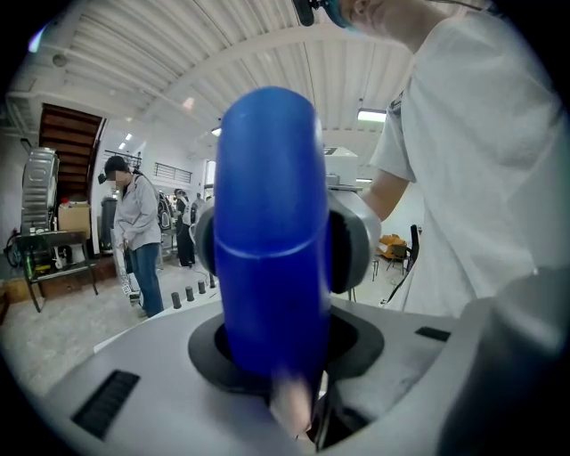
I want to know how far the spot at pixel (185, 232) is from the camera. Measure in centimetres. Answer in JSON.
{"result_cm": 230.7}
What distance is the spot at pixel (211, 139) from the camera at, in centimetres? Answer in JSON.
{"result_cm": 274.2}
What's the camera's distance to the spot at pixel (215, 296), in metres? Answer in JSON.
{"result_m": 0.837}
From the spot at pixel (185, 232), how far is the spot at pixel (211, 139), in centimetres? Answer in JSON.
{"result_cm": 234.0}
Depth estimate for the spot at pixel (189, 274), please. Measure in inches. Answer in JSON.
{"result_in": 82.4}
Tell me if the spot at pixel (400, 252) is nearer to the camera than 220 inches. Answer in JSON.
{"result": true}
